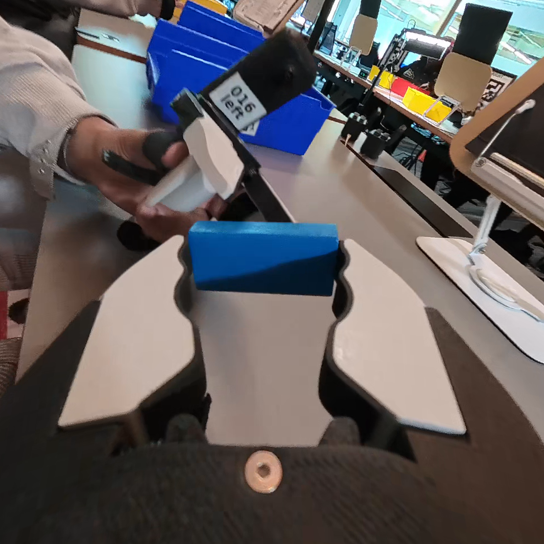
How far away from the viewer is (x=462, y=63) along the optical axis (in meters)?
1.75

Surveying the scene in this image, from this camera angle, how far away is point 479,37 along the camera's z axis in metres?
1.61

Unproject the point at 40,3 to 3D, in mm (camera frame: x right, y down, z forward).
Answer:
(-608, -704, 764)

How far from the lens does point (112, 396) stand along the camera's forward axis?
0.07 meters

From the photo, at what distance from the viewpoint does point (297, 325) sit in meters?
0.28

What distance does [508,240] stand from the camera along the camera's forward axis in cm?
189.0

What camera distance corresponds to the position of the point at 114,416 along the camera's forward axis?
0.205ft

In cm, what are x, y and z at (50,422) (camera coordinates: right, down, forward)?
(-4.3, 2.9, 6.1)

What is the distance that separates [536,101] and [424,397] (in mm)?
495

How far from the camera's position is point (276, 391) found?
22.3 centimetres

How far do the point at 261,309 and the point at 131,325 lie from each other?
19.2 cm

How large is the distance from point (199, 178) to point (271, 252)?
71mm

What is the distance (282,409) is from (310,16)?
431.9 centimetres

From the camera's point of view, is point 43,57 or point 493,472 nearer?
point 493,472

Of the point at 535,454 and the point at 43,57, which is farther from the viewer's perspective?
the point at 43,57

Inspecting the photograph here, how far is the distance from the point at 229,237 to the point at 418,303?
7.1cm

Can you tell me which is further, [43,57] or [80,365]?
[43,57]

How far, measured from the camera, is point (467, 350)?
8.0cm

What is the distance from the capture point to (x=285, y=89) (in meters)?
0.24

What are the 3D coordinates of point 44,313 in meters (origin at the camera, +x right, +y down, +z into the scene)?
(-0.147, 0.026, 0.198)

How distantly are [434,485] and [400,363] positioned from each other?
27mm
